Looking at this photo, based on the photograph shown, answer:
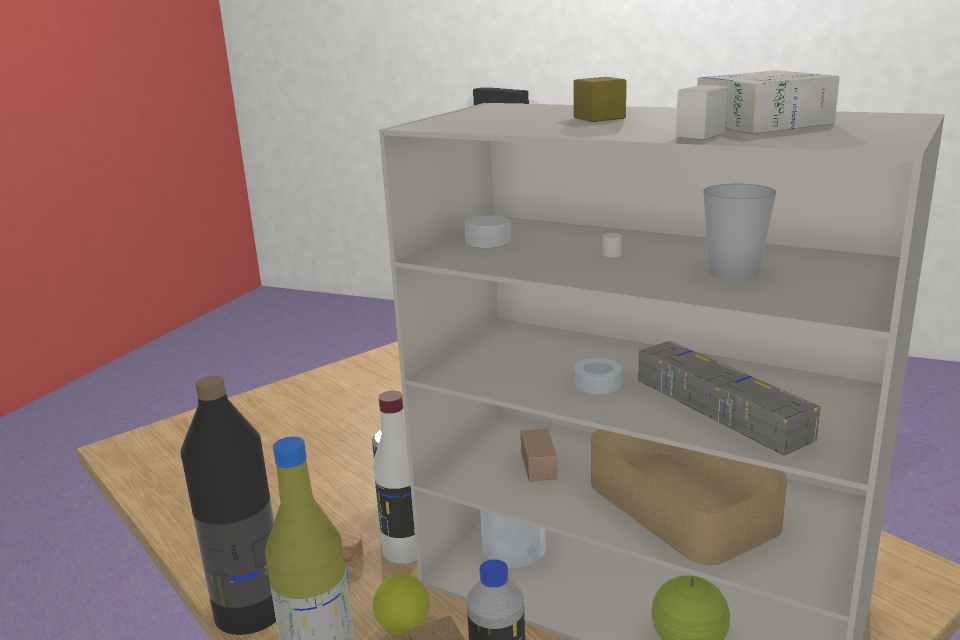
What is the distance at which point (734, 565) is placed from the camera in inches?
33.11

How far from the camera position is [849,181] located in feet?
2.756

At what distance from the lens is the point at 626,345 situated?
1018mm

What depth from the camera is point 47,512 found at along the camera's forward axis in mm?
2718

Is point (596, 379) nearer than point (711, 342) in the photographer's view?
Yes

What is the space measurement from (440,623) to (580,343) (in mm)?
368

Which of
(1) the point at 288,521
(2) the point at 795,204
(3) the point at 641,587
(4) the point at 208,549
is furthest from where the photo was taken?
(3) the point at 641,587

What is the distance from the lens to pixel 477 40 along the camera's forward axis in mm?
3793

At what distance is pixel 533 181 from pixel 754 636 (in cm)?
58.6

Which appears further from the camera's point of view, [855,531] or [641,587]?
[641,587]

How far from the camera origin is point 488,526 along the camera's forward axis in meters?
1.067

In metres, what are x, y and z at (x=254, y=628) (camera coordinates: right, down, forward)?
(-0.267, 0.366, 0.990)

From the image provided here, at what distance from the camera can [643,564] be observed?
1.068m

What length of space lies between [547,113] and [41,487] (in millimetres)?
2633

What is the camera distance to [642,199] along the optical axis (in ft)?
3.150

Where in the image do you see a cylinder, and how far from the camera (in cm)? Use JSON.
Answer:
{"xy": [351, 545], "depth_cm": 110.2}

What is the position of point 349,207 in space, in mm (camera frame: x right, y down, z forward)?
(-685, -591, 4388)

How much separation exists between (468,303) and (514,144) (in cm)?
20.4
